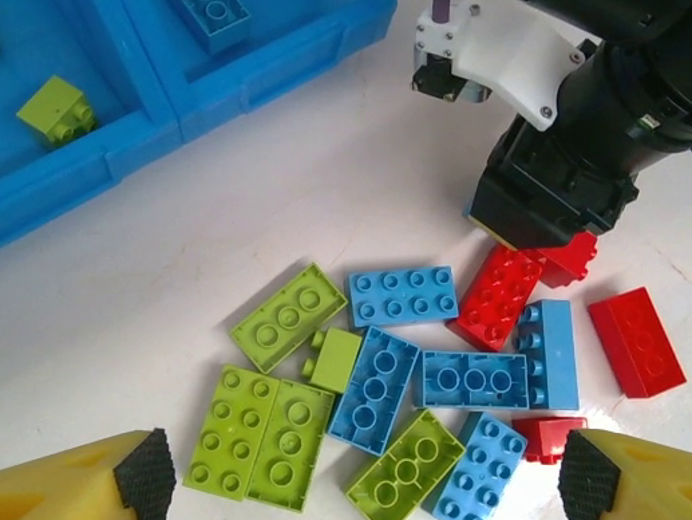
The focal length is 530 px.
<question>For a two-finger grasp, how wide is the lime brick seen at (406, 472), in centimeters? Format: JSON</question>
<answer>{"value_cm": 3.1}</answer>
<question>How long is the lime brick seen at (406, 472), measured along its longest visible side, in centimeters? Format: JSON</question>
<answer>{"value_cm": 6.3}</answer>
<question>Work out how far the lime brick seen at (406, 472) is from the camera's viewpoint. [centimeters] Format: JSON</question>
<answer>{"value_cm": 28.4}</answer>
